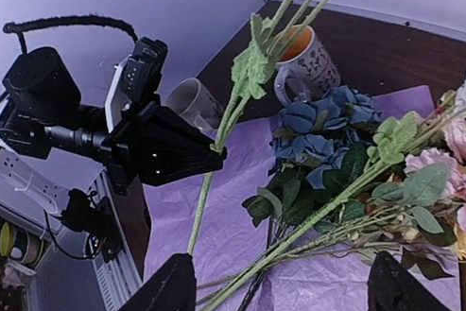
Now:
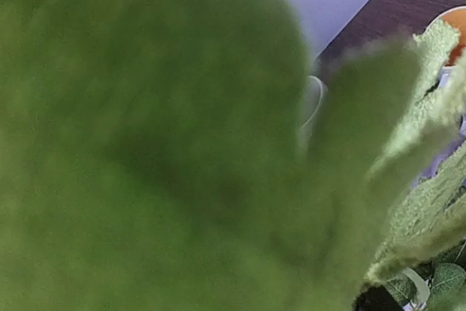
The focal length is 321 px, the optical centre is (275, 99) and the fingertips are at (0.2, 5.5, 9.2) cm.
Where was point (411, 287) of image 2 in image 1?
[269, 204]
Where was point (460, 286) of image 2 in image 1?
[299, 194]
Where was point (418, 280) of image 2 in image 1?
[272, 197]
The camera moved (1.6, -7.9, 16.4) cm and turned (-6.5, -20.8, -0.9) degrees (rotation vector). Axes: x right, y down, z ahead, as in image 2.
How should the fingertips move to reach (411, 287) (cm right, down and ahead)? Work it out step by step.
Match in image 1: (269, 204)
Lens distortion: too large to triangulate
Estimated depth ≈ 24.1 cm
Right of the camera ≈ 12.5 cm
Down from the camera ≈ 17.3 cm
From the fingertips = (right, down, depth) - fingertips = (12.5, 17.3, 24.1) - (0.2, 5.5, 9.2) = (12.3, 11.8, 14.9) cm
Between the fingers? no
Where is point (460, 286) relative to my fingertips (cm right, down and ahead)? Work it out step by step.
Match in image 1: (299, 194)
Lens distortion: too large to triangulate
Estimated depth ≈ 19.9 cm
Right of the camera ≈ 15.1 cm
Down from the camera ≈ 15.2 cm
From the fingertips = (right, down, depth) - fingertips = (15.1, 15.2, 19.9) - (0.2, 5.5, 9.2) = (14.9, 9.7, 10.7) cm
Between the fingers? no
